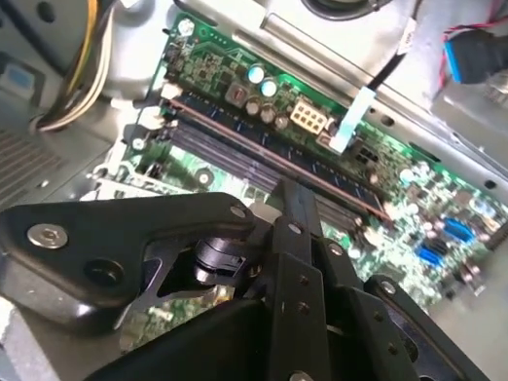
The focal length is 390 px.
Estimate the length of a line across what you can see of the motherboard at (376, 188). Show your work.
Physical span ≈ 23.6 cm
Opposite edges: (158, 106), (506, 237)
Span in the image = sqrt((506 - 158)^2 + (237 - 106)^2) = 372 px
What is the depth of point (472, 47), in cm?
17.1
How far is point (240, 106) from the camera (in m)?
0.212
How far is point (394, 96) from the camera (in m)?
0.232
